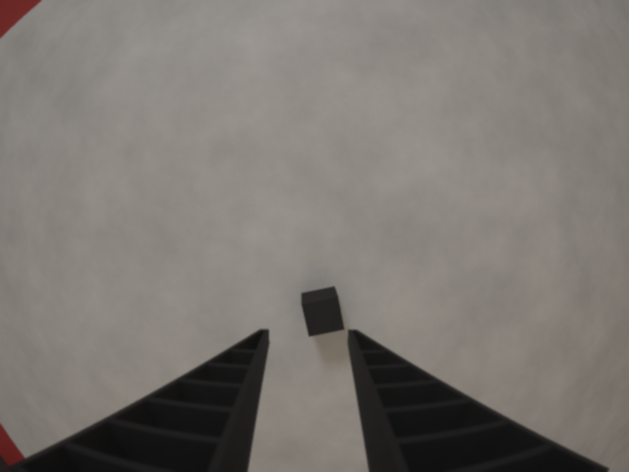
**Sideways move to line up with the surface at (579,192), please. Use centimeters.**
23.0 right

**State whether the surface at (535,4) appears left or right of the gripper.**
right

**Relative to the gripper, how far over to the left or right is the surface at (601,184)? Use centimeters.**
26.5 right

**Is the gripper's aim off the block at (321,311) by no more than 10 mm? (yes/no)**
No.

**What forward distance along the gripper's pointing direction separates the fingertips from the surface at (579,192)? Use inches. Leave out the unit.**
4.1

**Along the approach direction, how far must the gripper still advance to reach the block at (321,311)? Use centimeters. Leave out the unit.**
7.3

